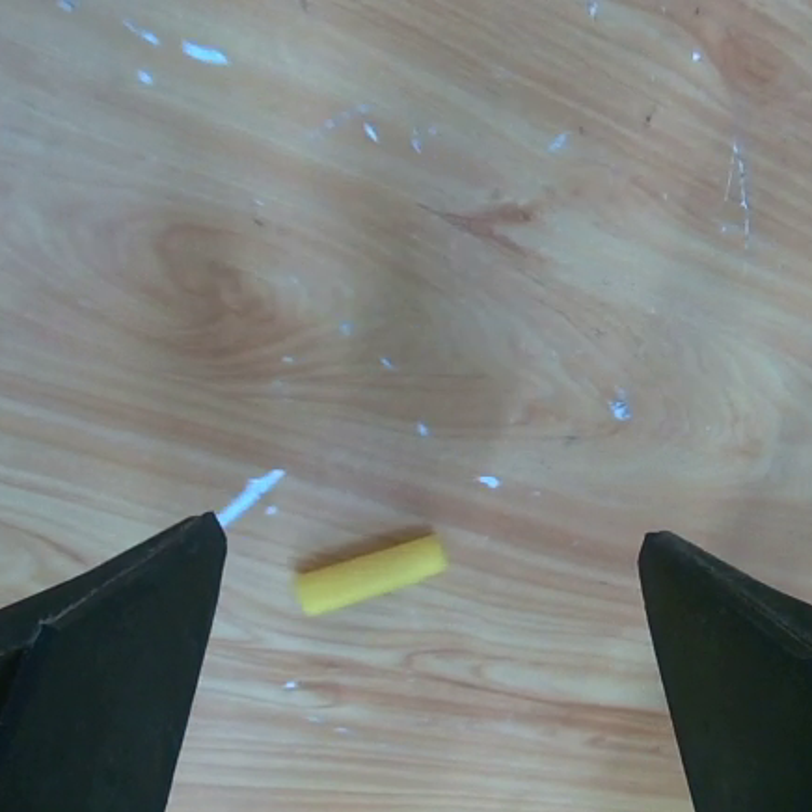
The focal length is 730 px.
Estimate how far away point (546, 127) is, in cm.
17.4
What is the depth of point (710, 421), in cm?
21.9
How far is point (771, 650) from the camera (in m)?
0.092
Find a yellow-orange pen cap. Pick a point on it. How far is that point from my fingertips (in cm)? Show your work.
Where the fingertips would meet: at (428, 544), depth ≈ 14.9 cm
Yellow-orange pen cap: at (390, 568), depth ≈ 20.4 cm
Forward = object depth − fingertip depth = 20.4 − 14.9 = 5.5 cm
Right of the fingertips ≈ -1.1 cm
Down from the fingertips ≈ 1.4 cm
Distance = √(forward² + right² + down²) = √(5.5² + (-1.1)² + 1.4²) = 5.8 cm
